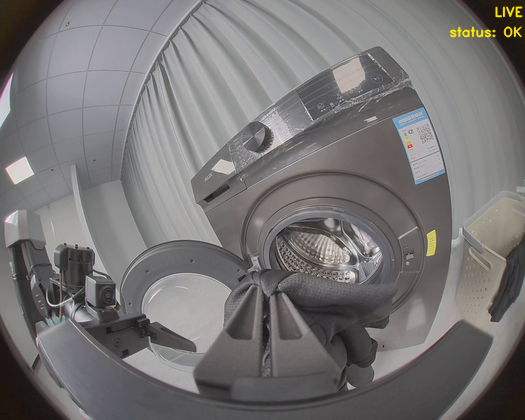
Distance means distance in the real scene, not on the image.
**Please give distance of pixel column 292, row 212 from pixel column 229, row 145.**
0.213m

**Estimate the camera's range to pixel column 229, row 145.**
0.316m

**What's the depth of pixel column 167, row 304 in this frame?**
0.288m

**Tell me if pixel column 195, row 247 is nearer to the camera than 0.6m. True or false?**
true

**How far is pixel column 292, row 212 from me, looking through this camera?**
0.297m

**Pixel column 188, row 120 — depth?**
1.013m

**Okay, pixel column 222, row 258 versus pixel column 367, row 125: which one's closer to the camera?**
pixel column 367, row 125

